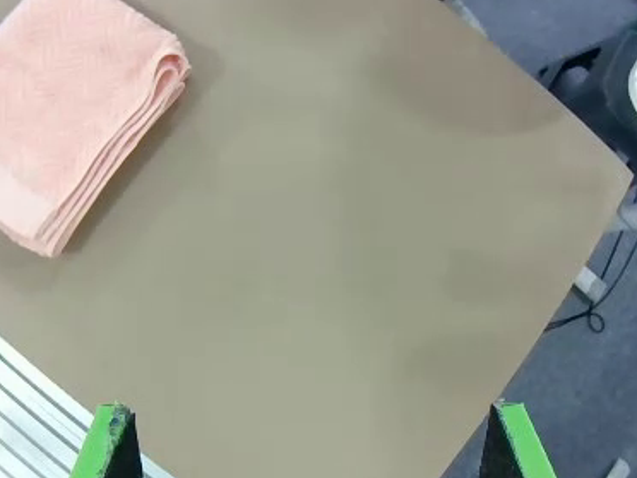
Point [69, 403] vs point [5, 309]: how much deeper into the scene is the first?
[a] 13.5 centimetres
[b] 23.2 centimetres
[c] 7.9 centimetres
[a] 13.5 centimetres
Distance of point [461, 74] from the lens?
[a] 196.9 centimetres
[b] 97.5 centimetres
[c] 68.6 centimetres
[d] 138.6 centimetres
[c] 68.6 centimetres
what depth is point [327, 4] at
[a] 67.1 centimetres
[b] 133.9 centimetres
[a] 67.1 centimetres
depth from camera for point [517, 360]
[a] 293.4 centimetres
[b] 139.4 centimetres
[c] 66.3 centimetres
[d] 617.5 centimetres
[c] 66.3 centimetres
